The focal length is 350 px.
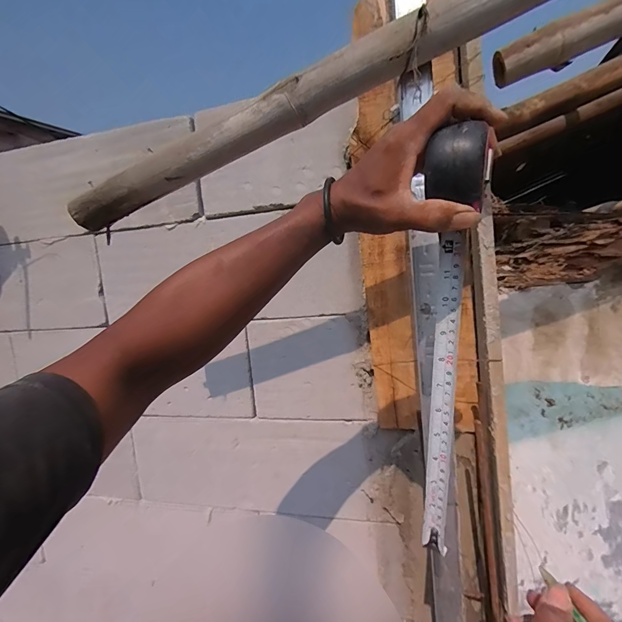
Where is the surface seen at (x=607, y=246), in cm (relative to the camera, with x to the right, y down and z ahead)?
(52.5, -11.5, 62.7)

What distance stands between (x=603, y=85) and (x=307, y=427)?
2.858 feet

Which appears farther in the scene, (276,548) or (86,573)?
(86,573)

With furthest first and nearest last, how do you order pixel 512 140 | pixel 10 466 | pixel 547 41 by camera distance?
pixel 512 140 → pixel 547 41 → pixel 10 466

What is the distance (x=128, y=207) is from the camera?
17.50 inches

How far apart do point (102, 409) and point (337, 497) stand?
554mm

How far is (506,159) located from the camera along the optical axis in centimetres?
145.1

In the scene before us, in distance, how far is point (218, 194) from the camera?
2.250ft

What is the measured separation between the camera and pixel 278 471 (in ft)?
2.356

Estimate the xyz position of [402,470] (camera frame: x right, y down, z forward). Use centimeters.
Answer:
(16.7, 28.9, 64.2)

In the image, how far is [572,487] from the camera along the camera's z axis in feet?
2.203

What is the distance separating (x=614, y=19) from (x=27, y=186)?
1.030 metres

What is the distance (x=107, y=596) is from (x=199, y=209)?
105.4 cm

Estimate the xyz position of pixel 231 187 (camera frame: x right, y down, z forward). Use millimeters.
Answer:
(-152, -237, 679)

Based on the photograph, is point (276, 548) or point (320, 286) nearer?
point (320, 286)

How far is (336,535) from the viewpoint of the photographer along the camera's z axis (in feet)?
2.326

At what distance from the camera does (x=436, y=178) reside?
0.830 feet

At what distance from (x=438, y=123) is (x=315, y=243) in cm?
12.9

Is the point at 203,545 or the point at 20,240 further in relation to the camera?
the point at 203,545

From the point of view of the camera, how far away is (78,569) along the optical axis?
3.168 feet

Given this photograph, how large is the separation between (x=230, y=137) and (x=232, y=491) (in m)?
0.689

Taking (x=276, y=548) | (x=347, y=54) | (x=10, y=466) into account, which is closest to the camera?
(x=10, y=466)

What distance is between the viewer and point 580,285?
63.5 centimetres
